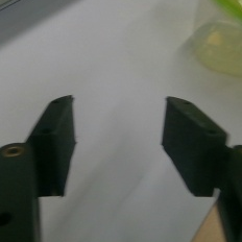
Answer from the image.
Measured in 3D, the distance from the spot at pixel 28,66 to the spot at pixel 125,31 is 10 centimeters.
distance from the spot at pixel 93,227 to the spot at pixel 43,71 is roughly 13 centimeters
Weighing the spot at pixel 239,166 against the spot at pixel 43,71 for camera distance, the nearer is the spot at pixel 239,166.
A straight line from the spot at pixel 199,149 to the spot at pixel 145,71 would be 12 centimeters long.
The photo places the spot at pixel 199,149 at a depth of 8 centimeters.
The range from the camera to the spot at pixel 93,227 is 13 centimeters.
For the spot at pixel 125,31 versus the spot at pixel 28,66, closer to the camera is the spot at pixel 28,66.
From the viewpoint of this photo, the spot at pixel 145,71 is 20 centimeters away.
